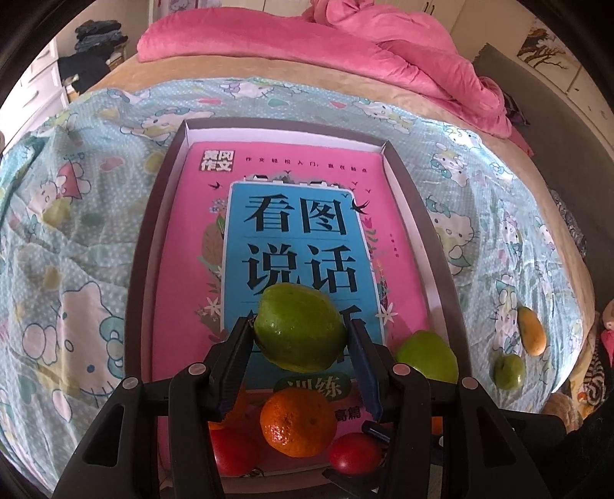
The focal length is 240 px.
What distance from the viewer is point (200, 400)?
0.064m

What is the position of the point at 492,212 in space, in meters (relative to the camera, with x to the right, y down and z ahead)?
(0.333, -0.089, 0.311)

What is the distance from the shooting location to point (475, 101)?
0.417 m

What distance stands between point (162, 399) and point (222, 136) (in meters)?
0.233

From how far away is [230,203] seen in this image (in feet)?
0.611

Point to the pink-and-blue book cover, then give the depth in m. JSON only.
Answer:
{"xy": [299, 234], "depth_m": 0.187}

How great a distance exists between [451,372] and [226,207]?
210mm

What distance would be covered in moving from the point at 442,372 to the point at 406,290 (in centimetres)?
8.0

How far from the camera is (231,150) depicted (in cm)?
21.2

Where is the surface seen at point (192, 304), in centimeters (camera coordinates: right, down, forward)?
(-7.4, 2.7, 14.4)

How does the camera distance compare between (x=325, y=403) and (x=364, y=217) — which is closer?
(x=325, y=403)

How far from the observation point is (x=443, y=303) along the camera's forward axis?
6.78 inches

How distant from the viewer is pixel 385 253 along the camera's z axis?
7.81 inches

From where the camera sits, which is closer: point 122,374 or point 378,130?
point 122,374

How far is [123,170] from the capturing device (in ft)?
0.585

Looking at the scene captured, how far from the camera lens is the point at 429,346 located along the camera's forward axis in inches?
5.23

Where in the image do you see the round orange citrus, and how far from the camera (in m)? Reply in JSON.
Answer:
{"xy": [296, 421], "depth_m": 0.098}

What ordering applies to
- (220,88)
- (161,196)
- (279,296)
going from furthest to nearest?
(220,88) > (161,196) > (279,296)

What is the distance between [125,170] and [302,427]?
266 millimetres

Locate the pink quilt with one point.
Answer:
[384, 50]

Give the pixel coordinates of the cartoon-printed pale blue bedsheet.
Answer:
[81, 246]
